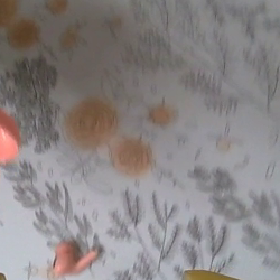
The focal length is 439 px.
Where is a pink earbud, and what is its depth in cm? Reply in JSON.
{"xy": [73, 258], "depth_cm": 30.2}
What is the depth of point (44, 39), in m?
0.37
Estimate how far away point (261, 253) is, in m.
0.27
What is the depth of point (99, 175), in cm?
31.8
